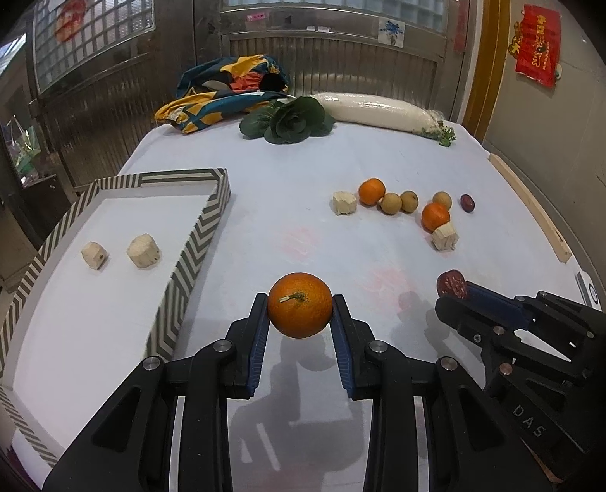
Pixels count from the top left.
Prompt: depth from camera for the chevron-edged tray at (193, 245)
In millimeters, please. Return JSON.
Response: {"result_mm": 177}

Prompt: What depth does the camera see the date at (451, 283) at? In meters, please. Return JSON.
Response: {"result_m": 0.129}

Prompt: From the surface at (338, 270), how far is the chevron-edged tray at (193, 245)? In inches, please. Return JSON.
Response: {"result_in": 4.8}

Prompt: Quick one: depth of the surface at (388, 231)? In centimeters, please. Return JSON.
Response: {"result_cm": 23.6}

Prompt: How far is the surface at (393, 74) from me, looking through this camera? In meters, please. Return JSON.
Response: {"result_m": 0.527}

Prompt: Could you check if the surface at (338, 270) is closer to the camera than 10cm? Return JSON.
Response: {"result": false}

